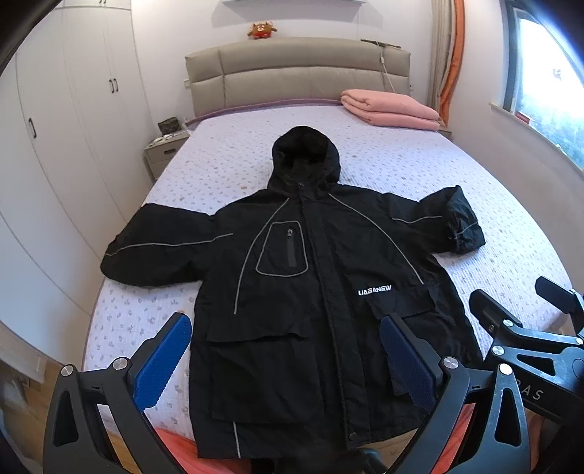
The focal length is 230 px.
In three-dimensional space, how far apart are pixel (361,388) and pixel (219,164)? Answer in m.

That's roughly 0.914 m.

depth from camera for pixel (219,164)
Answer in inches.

Pixel (219,164) sits about 34.5 in away.

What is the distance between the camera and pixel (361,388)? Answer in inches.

Around 11.7 in.

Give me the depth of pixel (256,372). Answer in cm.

That's 31.8 cm.

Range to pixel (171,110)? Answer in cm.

Estimated at 164.3 cm.

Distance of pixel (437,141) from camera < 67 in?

yes

